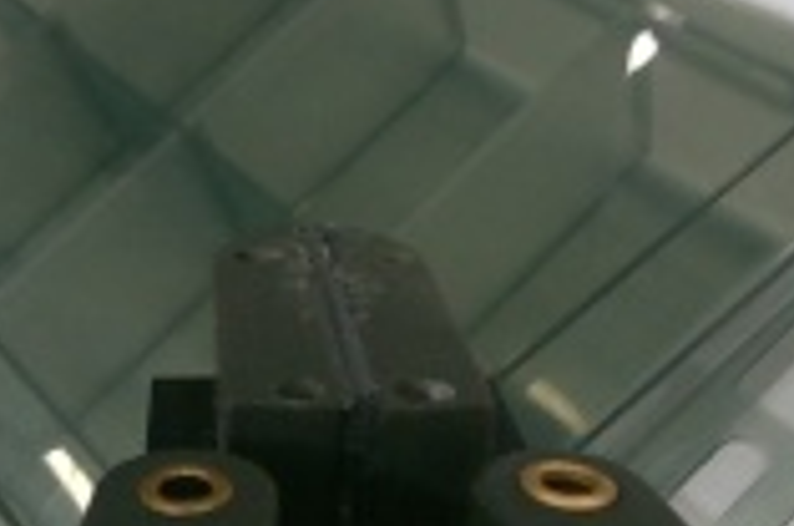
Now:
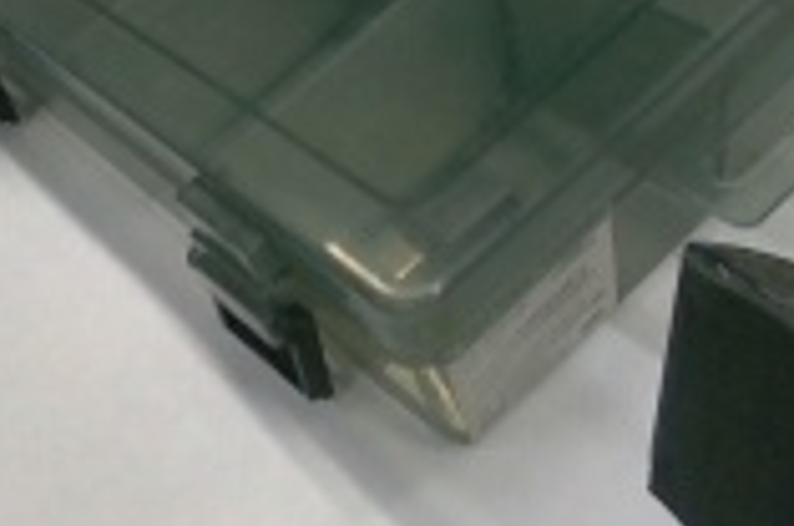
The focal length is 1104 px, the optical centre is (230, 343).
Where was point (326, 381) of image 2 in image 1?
out of view
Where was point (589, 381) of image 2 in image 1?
out of view
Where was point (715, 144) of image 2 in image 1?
out of view
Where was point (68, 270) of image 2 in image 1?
out of view
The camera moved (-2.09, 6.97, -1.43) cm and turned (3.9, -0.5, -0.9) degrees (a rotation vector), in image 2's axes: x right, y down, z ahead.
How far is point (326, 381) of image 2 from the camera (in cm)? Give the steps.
Match in image 1: out of view, so can't triangulate
Depth by eye ≈ 19.1 cm
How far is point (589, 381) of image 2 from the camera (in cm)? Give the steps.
Match in image 1: out of view, so can't triangulate
Depth by eye ≈ 18.2 cm
